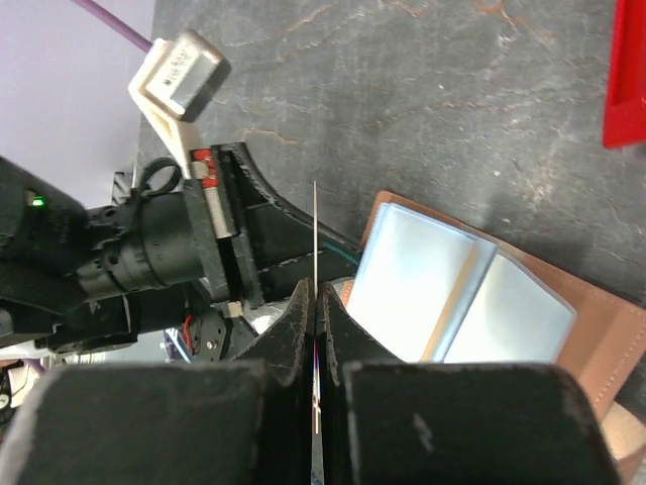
### From this vantage point, how far off is point (x=306, y=354)? Answer in inches. Just the number.
3.3

### What depth does the camera see point (x=123, y=259) at? Answer in inches. Just the number.
8.9

### From the camera, how far is point (x=533, y=310)? Answer in inches. Just the number.
7.1

